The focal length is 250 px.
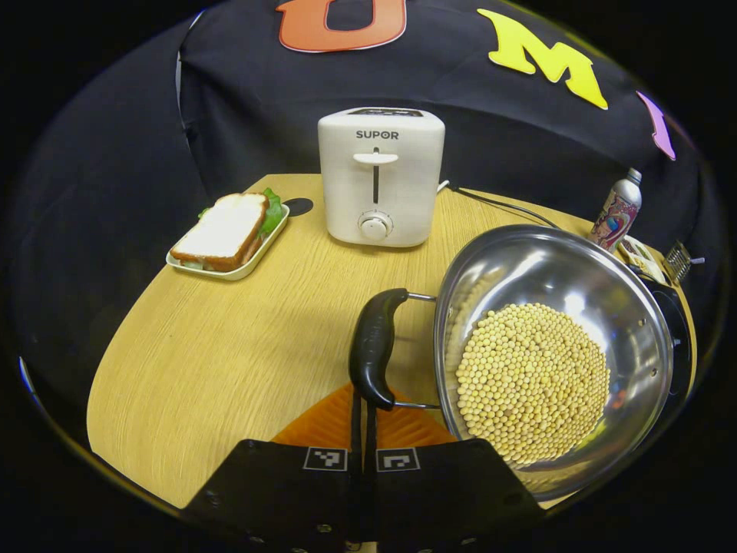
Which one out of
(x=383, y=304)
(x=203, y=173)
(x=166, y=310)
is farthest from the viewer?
(x=203, y=173)

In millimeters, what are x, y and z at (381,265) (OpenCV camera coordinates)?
(13, -13, 243)

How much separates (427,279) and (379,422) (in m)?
0.16

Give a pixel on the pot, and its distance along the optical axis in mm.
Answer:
[556, 353], 158 mm

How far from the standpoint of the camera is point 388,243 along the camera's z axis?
24.3cm

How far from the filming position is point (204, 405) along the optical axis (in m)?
0.13

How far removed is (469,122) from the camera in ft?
1.21

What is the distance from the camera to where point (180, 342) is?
0.17 m

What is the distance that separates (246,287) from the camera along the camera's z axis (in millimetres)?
219

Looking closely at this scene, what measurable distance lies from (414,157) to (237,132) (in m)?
0.46

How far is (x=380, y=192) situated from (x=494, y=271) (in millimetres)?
125

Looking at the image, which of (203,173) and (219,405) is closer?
(219,405)

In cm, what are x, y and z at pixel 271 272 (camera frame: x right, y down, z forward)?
(-9.8, -0.5, 23.4)

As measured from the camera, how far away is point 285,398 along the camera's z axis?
0.478ft

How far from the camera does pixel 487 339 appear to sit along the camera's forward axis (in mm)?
173

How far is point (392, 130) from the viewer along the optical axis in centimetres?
16.3

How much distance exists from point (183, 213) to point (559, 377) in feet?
2.33
